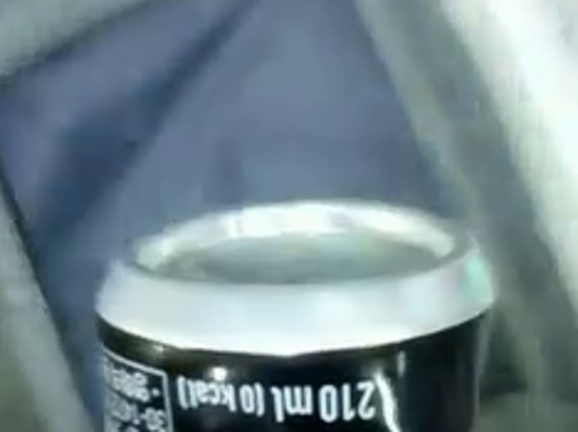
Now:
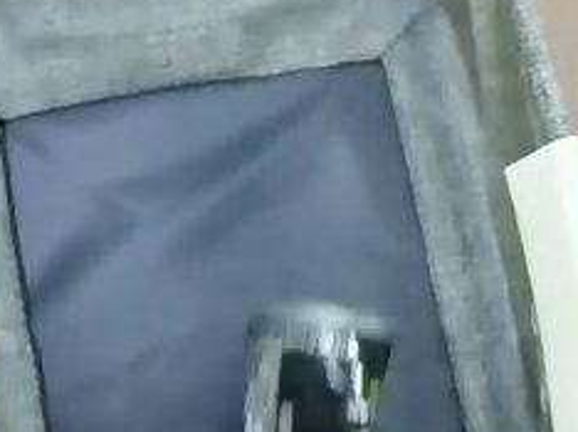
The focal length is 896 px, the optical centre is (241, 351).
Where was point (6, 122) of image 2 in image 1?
out of view
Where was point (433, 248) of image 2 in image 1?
[412, 102]
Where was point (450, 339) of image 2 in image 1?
[446, 188]
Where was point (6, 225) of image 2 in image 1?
out of view
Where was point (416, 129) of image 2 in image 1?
out of view
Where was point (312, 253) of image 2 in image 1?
[290, 137]
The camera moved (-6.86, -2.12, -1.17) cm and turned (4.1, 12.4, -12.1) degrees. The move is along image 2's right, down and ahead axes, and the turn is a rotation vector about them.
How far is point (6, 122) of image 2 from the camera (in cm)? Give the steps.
In image 1: out of view, so can't triangulate
Estimated depth ≈ 36.0 cm
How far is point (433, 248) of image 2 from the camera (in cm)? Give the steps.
In image 1: (412, 102)
Lens distortion: too large to triangulate
Estimated depth ≈ 35.6 cm
